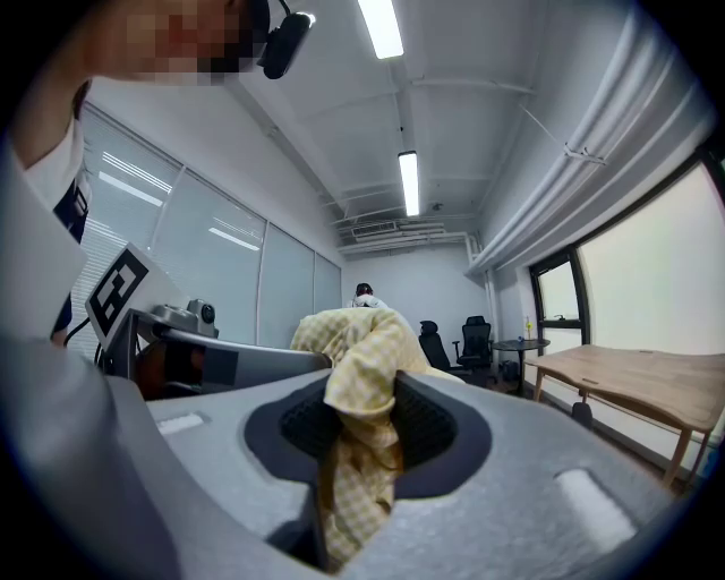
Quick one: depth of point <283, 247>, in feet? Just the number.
8.0

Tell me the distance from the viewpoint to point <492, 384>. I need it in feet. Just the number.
7.9

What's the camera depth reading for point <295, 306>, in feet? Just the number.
8.5

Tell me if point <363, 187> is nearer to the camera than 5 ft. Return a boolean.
False

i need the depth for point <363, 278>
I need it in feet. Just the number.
14.1

